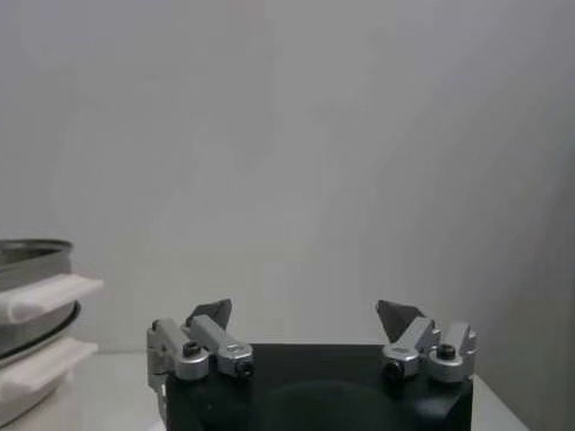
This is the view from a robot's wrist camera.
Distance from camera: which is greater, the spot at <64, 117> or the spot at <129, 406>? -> the spot at <64, 117>
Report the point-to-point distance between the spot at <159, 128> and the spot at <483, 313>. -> 62.7cm
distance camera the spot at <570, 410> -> 65.4cm
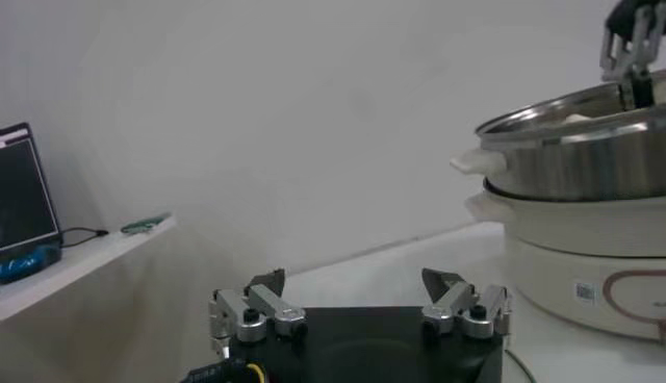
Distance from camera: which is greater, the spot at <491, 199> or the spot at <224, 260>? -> the spot at <224, 260>
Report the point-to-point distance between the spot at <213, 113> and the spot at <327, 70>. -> 24.8cm
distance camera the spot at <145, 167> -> 72.9cm
